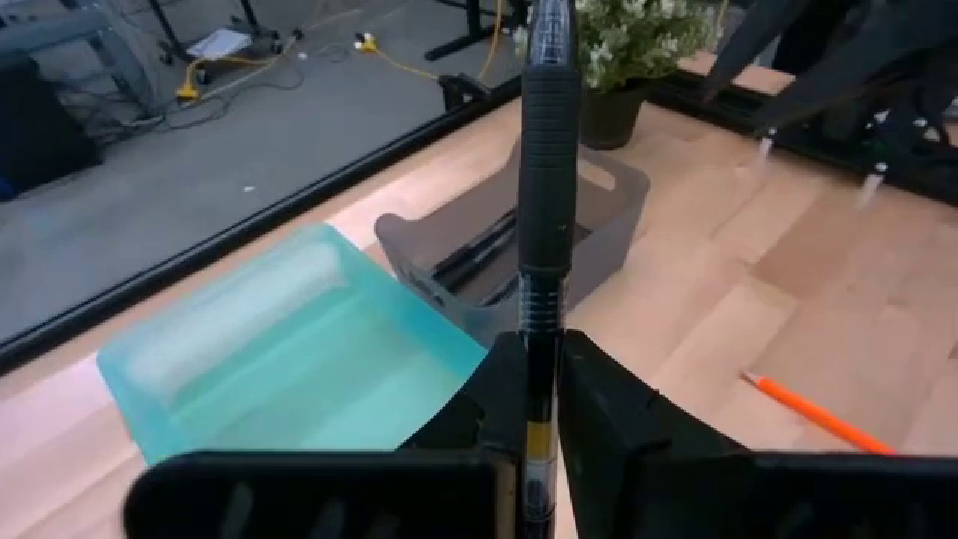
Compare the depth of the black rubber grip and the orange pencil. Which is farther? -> orange pencil
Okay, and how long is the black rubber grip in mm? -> 37
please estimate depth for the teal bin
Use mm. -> 393
